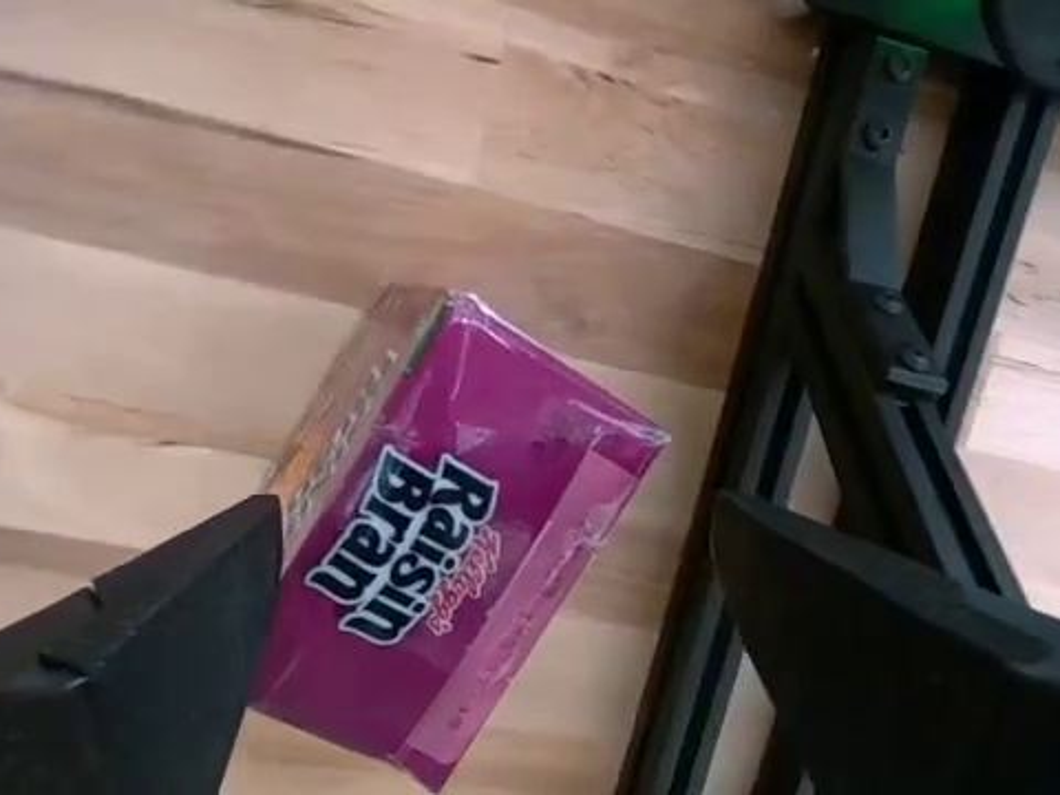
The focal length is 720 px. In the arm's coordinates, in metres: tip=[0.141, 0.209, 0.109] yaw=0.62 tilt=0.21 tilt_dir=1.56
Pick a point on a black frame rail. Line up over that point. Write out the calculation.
Black frame rail: at (866, 398)
Going straight down, the gripper lands at: (508, 525)
Gap right in the image ≈ 0.113 m
Gap up in the image ≈ 0.005 m
Image right, in the arm's axes = (cos(yaw), sin(yaw)) = (cos(0.62), sin(0.62)) = (0.814, 0.581)
Image up, in the arm's axes = (-sin(yaw), cos(yaw)) = (-0.581, 0.814)
Move = gap right × image right + gap up × image up = 0.113 × (0.814, 0.581) + 0.005 × (-0.581, 0.814) = (0.089, 0.070) m
New position = tip + move = (0.141, 0.209) + (0.089, 0.070) = (0.230, 0.279) m
Length of the move = √(0.089² + 0.070²) = 0.113 m
Lined up already (within 0.02 m)? 0.113 ≥ 0.02, so no
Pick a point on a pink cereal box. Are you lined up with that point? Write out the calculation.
Pink cereal box: at (458, 562)
Going straight down, the gripper lands at: (508, 525)
Gap right in the image ≈ -0.009 m
Gap up in the image ≈ -0.002 m
Image right, in the arm's axes = (cos(yaw), sin(yaw)) = (cos(0.62), sin(0.62)) = (0.814, 0.581)
Image up, in the arm's axes = (-sin(yaw), cos(yaw)) = (-0.581, 0.814)
Move = gap right × image right + gap up × image up = -0.009 × (0.814, 0.581) + (-0.002) × (-0.581, 0.814) = (-0.006, -0.007) m
New position = tip + move = (0.141, 0.209) + (-0.006, -0.007) = (0.135, 0.202) m
Length of the move = √((-0.006)² + (-0.007)²) = 0.009 m
Lined up (within 0.02 m)? 0.009 < 0.02, so yes
